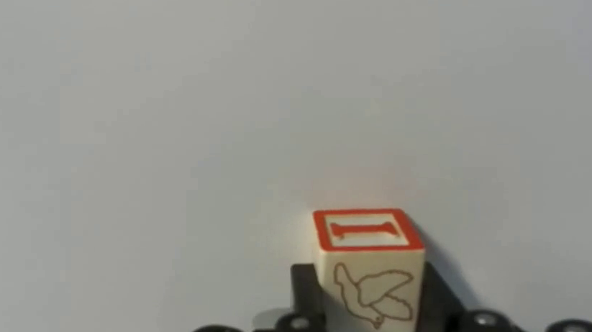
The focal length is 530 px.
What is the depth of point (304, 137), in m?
0.159
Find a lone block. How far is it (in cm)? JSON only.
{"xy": [370, 281], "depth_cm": 14.8}
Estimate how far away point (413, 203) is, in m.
0.170
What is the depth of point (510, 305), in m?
0.190
